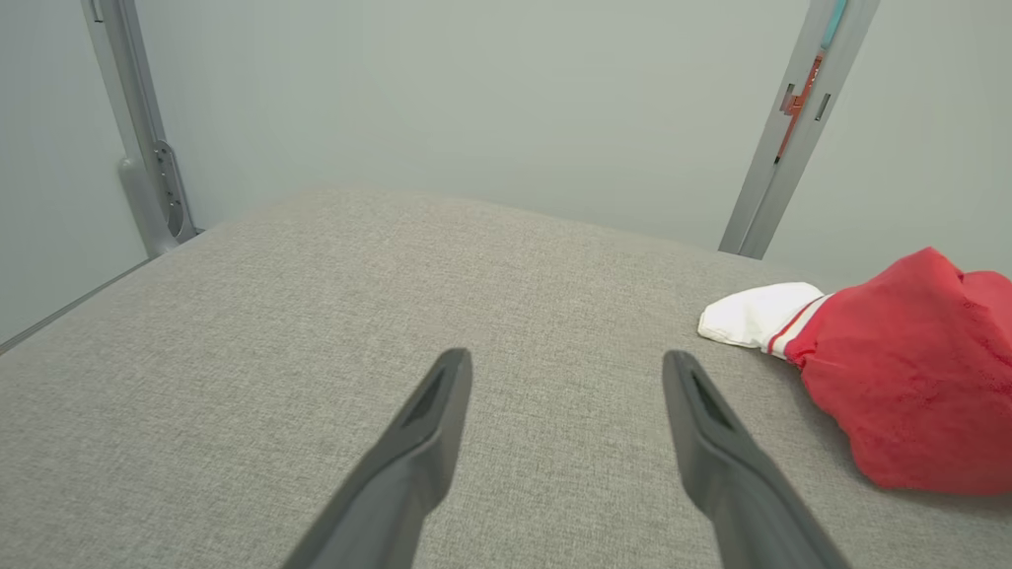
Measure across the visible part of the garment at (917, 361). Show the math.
Real span ≈ 11.8 cm
Endpoints: (912, 488), (922, 250)
Apparent span = √((922 − 912)² + (488 − 250)²) = 238 px
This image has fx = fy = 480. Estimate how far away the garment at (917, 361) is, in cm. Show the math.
Depth = focal length × real span ÷ apparent span = 480 × 11.8 ÷ 238 = 23.8 cm
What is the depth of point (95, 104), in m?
0.63
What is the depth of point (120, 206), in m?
0.71
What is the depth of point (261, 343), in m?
0.26
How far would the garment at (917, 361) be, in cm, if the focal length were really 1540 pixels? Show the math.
Depth = focal length × real span ÷ apparent span = 1540 × 11.8 ÷ 238 = 76.4 cm
